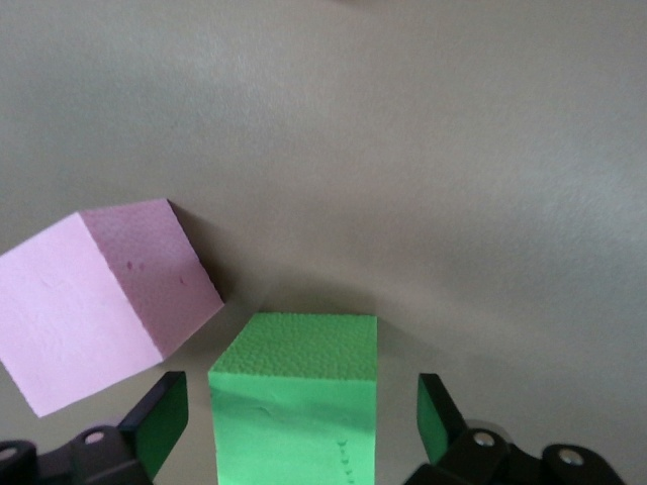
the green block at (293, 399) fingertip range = 3cm
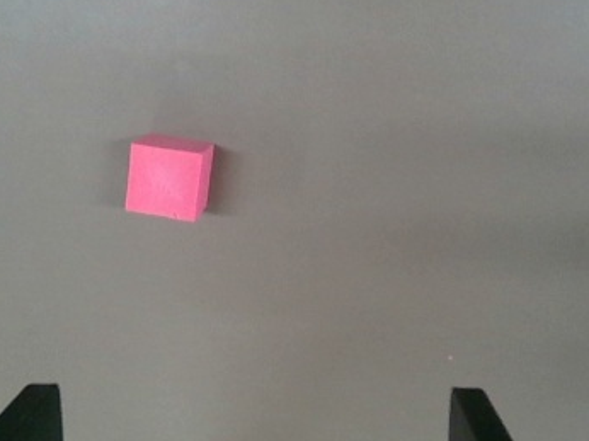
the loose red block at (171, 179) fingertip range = 41cm
